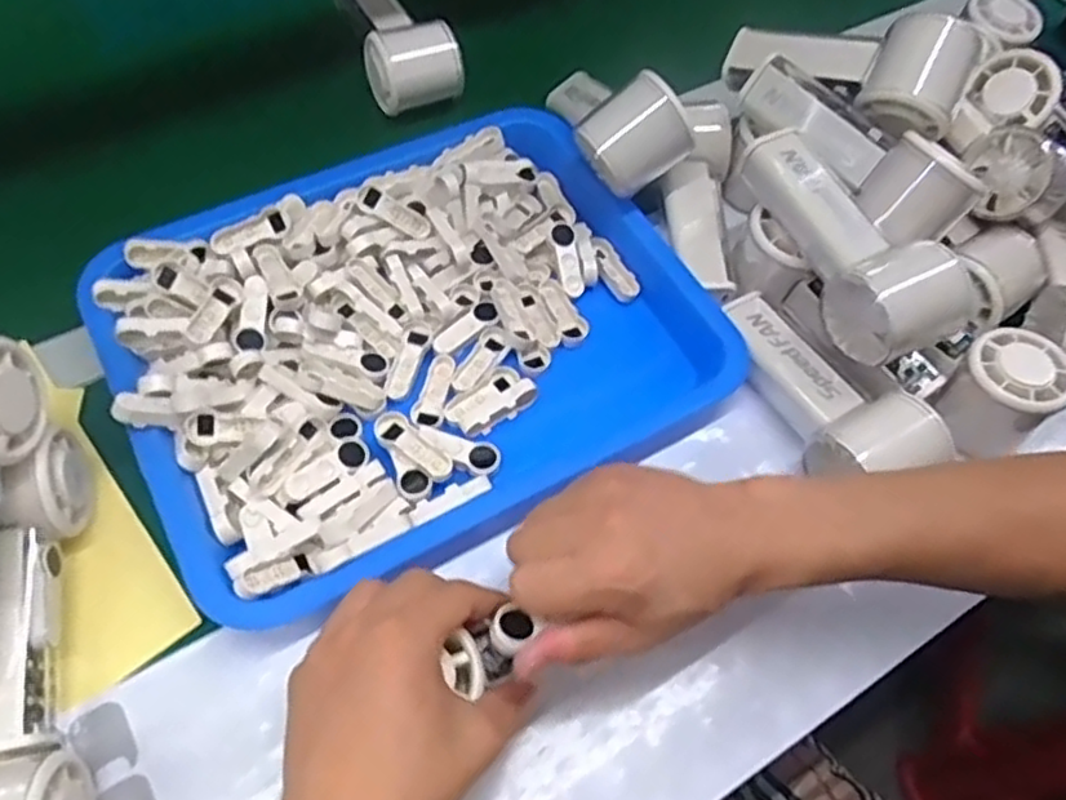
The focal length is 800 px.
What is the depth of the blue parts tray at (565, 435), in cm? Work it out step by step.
Edges: (135, 461), (672, 248)
Real size ≈ 34.4 cm
Size in pixels = √((672 - 135)² + (461 - 248)²) = 578 px
Depth = focal length · real size / size in pixels = 800 · 34.4 / 578 = 47.6 cm
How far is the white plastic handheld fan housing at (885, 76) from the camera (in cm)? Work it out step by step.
Edges: (738, 32), (956, 105)
Real size ≈ 14.6 cm
Size in pixels = √((956 - 738)² + (105 - 32)²) = 230 px
Depth = focal length · real size / size in pixels = 800 · 14.6 / 230 = 50.8 cm
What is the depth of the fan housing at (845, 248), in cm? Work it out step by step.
Edges: (784, 129), (906, 354)
Real size ≈ 14.8 cm
Size in pixels = √((906 - 784)² + (354 - 129)²) = 256 px
Depth = focal length · real size / size in pixels = 800 · 14.8 / 256 = 46.2 cm
